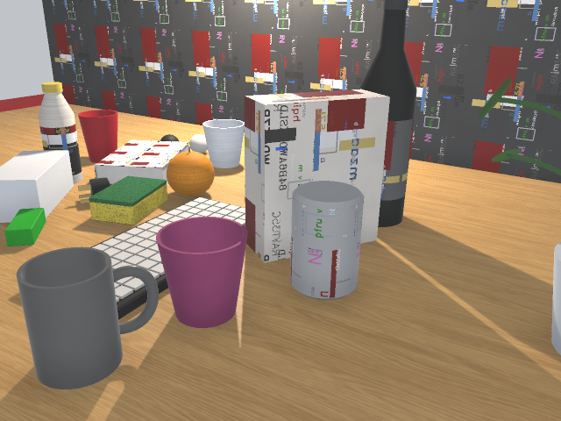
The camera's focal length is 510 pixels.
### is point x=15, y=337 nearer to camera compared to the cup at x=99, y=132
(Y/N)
Y

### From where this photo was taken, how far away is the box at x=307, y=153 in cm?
58.5 centimeters

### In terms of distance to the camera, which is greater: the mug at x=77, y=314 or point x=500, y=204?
point x=500, y=204

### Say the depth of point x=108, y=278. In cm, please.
40.7 centimeters

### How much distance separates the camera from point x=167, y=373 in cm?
42.9 centimeters

